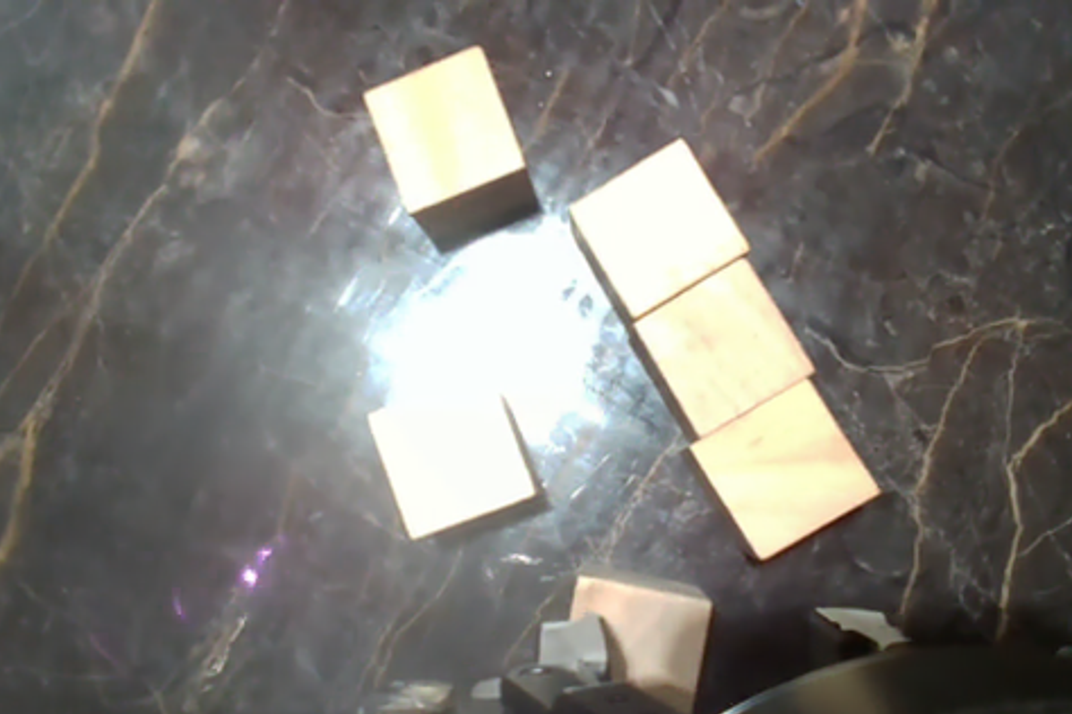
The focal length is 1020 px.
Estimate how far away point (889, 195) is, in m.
0.254
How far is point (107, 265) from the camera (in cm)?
26.6
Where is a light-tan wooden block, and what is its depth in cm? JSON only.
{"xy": [659, 233], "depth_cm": 22.9}
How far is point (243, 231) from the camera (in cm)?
26.5
